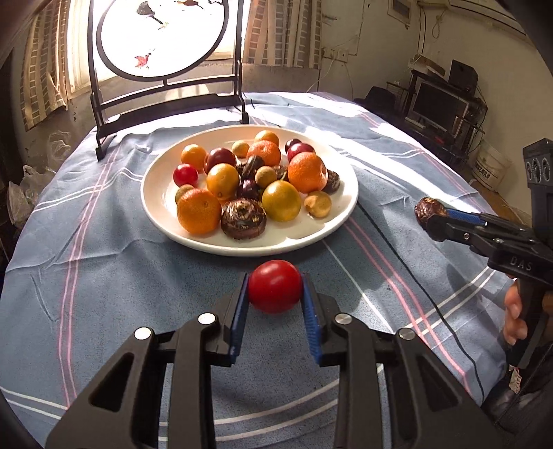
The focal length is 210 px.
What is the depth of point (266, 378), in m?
0.120
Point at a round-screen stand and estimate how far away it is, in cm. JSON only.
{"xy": [165, 86], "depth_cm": 35.2}
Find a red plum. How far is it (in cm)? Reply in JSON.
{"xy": [274, 291], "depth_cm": 10.1}
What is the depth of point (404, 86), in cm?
114.5
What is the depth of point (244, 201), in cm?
19.9
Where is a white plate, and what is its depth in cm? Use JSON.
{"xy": [162, 214], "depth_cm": 19.3}
